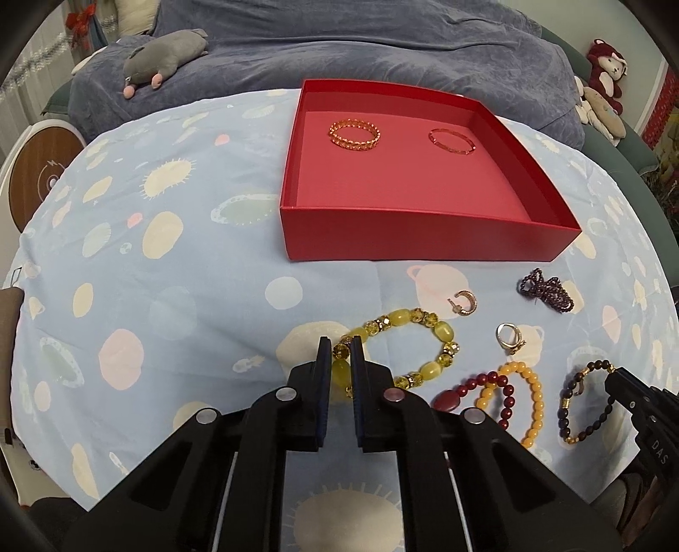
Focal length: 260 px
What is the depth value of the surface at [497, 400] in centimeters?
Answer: 13.2
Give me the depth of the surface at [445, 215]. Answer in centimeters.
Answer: 13.8
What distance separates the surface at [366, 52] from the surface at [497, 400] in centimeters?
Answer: 99.6
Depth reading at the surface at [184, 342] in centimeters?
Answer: 14.1
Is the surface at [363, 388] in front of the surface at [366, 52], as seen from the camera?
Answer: yes
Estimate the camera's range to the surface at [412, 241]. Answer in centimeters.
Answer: 15.9
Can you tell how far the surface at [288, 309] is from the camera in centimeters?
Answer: 15.8
